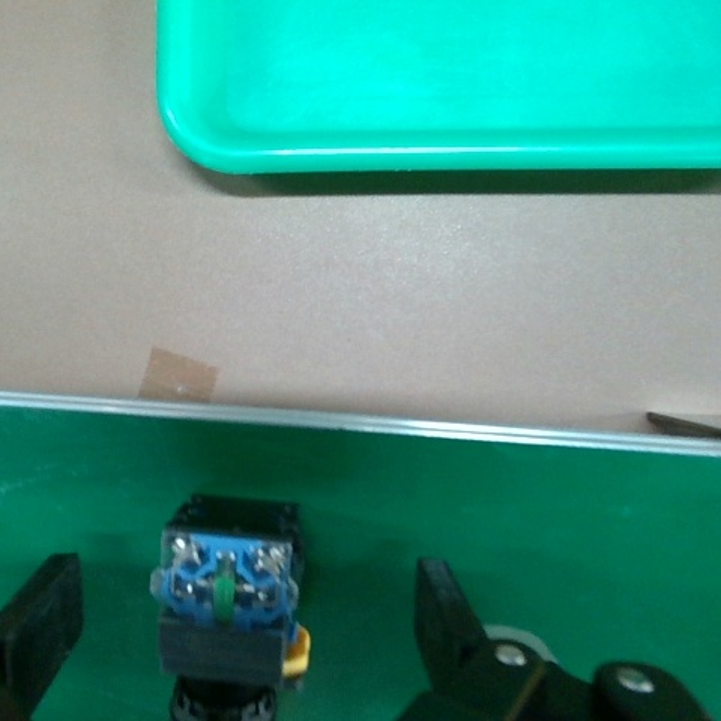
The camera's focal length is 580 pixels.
(1) Tell me the distance between the camera and the yellow-capped button at x=226, y=600. Roughly is fine. Reply in plain English.
Solution: 138mm or so.
(2) how far left-right is the yellow-capped button at x=226, y=600 relative to the hand
Roughly is fine. Reply in plain English.
Solution: Roughly 5mm left for the yellow-capped button at x=226, y=600.
